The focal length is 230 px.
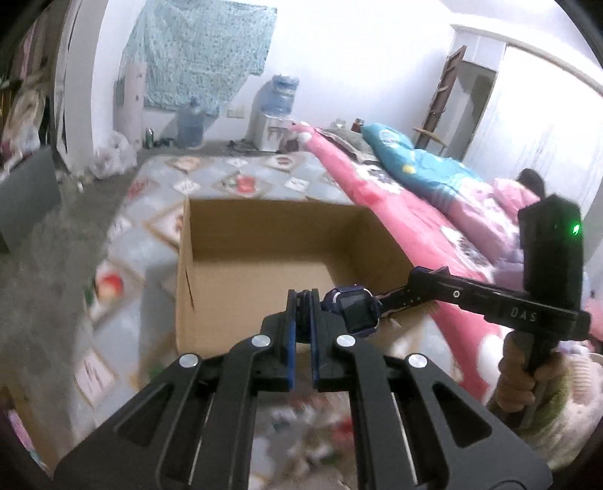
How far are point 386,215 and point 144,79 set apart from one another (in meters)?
2.099

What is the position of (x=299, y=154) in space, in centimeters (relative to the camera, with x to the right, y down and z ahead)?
(-1.4, -29.8, 76.6)

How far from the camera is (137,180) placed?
0.469 metres

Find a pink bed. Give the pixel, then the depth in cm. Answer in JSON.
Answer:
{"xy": [415, 211], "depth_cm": 66.8}

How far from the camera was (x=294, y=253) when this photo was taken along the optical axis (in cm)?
43.1

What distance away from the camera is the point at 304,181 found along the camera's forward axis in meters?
0.645

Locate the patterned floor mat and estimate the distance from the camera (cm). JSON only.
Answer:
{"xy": [124, 287], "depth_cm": 27.0}

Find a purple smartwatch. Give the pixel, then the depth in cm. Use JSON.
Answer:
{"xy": [354, 307], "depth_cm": 14.2}

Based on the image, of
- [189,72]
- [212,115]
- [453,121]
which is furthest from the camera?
[453,121]

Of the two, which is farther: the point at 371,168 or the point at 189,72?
the point at 189,72

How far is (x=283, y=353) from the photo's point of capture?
0.073 metres

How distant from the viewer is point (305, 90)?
6.262 feet

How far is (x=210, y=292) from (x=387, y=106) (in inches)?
109.88

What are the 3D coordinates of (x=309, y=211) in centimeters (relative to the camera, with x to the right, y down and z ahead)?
(1.0, -4.7, 37.8)

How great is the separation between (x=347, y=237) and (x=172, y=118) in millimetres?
2082

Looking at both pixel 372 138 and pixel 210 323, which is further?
pixel 372 138

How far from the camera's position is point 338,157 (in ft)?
2.651

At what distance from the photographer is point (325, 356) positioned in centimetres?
7.4

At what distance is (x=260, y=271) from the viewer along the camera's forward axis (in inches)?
14.82

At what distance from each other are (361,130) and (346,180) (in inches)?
17.14

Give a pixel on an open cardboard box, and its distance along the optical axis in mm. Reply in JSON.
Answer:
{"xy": [264, 241], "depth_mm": 394}
